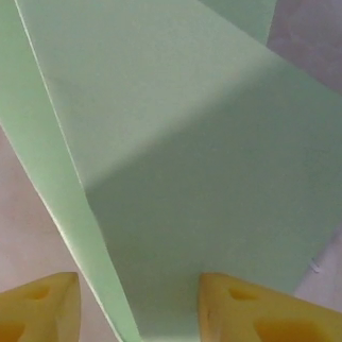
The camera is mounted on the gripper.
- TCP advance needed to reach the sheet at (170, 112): 0.8 inches
